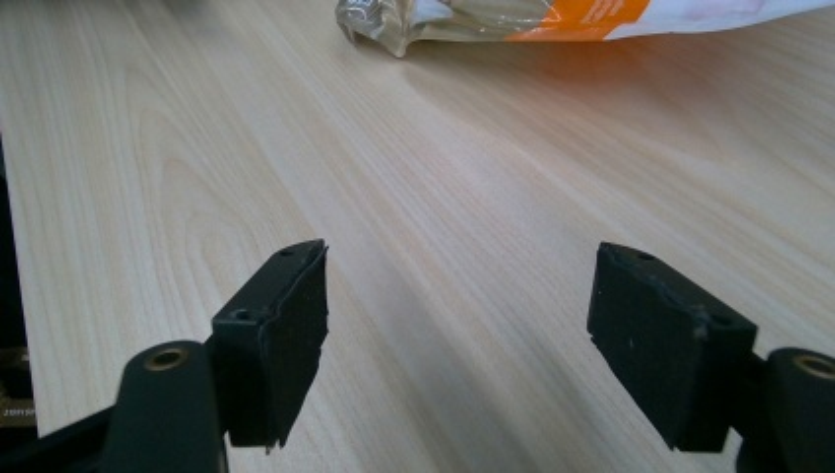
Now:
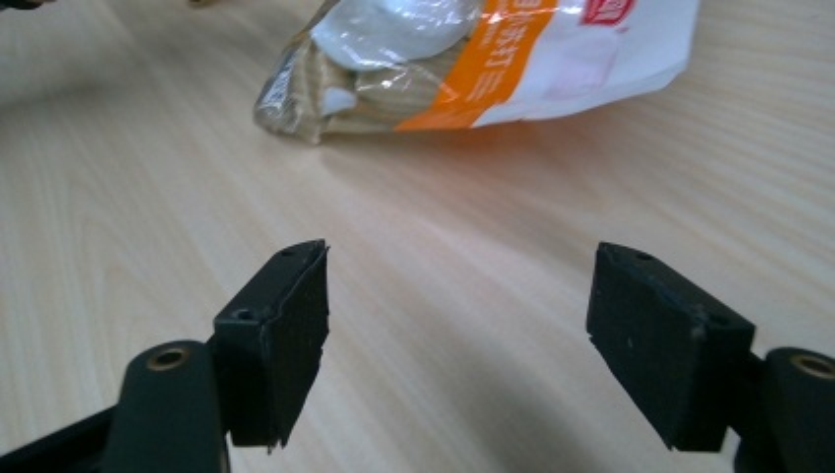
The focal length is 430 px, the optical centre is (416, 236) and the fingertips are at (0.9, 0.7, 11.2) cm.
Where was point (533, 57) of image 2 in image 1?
out of view
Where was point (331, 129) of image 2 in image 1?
[426, 36]
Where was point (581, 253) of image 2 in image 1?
[697, 201]
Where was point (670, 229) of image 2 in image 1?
[801, 187]
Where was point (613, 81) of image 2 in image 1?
[769, 8]
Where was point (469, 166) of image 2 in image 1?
[569, 97]
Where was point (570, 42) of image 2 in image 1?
out of view
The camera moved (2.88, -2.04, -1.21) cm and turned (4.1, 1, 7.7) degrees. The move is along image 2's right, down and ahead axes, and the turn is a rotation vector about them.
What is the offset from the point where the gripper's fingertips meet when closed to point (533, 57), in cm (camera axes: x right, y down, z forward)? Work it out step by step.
Match in image 1: out of view, so can't triangulate
Depth by eye ≈ 18.3 cm
Right of the camera = (x − centre x) × depth ÷ focal length = (533 − 416) × 18.3 ÷ 430 = 5.0 cm
Down from the camera = (y − centre y) × depth ÷ focal length = (57 − 236) × 18.3 ÷ 430 = -7.6 cm
Offset = (right, down, depth) − fingertips = (5.0, -7.6, 18.3) − (0.9, 0.7, 11.2) = (4.1, -8.3, 7.1) cm
Would closing now pinch that exact spot? no
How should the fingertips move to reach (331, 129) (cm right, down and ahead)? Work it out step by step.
Match in image 1: (426, 36)
Lens distortion: small
Corrected for the turn = (426, 36) rotated by (-4.1, -1, -7.7) degrees = (394, 73)
Shift in x = 394 − 331 = 63 px
Pixels from centre = 394 − 416 = -22 px
Depth = (focal length × move right − pixels from centre × move ahead) ÷ shift = (430 × 2.88 − (-22) × (-1.21)) ÷ 63 = (1238.4 − 26.62) ÷ 63 = 1211.78 ÷ 63 = 19.2 cm
Right of the camera = (x − centre x) × depth ÷ focal length = (331 − 416) × 19.2 ÷ 430 = -3.8 cm
Down from the camera = (y − centre y) × depth ÷ focal length = (129 − 236) × 19.2 ÷ 430 = -4.8 cm
Offset = (right, down, depth) − fingertips = (-3.8, -4.8, 19.2) − (0.9, 0.7, 11.2) = (-4.7, -5.5, 8.0) cm
Would closing now pinch that exact spot? no
